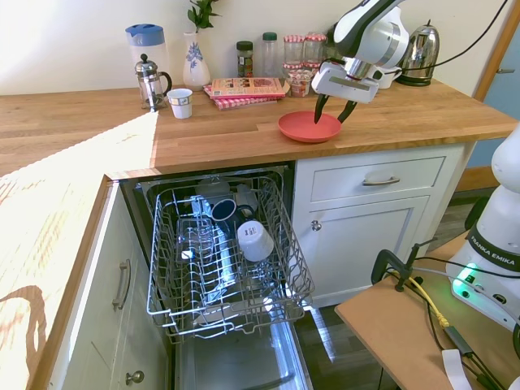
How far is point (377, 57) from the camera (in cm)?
75.1
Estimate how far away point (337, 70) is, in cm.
87.0
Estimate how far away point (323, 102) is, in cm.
93.6
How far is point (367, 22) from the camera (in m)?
0.68
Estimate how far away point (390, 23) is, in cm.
73.7
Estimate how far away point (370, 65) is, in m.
0.86
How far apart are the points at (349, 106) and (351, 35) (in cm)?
28.0
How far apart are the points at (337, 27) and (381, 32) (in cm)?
9.7
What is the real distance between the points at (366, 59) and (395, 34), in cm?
7.6
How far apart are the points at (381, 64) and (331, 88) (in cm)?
15.7
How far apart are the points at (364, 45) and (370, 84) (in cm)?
21.3
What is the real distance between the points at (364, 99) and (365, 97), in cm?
0.8
